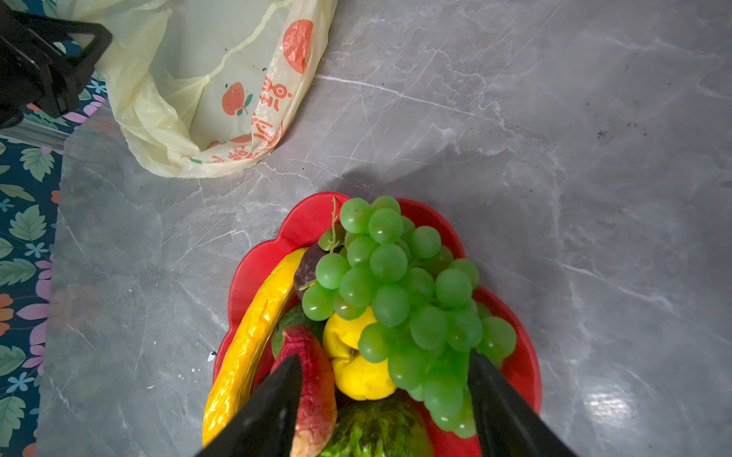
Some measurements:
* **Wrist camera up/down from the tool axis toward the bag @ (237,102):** Up.
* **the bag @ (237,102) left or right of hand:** Left.
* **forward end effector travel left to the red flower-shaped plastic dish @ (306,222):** 0.138m.
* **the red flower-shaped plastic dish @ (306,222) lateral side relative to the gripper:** Left.
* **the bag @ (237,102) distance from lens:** 0.353m.
